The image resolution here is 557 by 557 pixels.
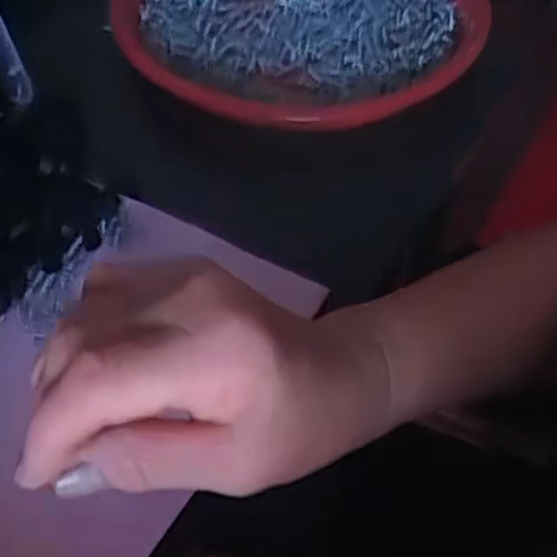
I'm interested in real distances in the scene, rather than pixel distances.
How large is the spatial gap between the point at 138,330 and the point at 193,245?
157 mm

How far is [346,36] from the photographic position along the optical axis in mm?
500

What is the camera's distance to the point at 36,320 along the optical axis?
1.224ft

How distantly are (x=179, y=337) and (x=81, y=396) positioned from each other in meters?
0.034

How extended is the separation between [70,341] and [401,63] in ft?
1.026

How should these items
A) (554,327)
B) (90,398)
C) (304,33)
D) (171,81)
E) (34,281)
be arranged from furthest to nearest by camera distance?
(304,33), (171,81), (34,281), (554,327), (90,398)

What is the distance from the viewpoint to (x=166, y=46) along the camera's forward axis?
1.627ft

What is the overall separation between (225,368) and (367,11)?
358mm

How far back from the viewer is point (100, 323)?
26.3cm

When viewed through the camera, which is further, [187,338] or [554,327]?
[554,327]

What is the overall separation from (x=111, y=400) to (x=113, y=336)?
2.5 cm

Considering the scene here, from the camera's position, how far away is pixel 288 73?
488 millimetres

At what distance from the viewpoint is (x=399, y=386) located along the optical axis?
291 mm

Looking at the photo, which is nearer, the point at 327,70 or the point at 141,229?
the point at 141,229

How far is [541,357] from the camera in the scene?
1.077ft

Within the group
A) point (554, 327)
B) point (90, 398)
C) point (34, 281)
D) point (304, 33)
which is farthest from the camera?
point (304, 33)

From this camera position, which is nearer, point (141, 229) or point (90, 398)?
point (90, 398)

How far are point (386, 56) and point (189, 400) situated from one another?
320 millimetres

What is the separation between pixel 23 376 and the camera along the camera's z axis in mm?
355

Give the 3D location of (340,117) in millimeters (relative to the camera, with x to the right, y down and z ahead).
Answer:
(35, -92, 436)

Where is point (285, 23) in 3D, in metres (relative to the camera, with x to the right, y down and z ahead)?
(0.004, -0.167, 0.501)

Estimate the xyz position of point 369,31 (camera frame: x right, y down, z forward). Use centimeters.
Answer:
(6.0, -16.3, 50.6)

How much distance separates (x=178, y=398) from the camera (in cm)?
23.9
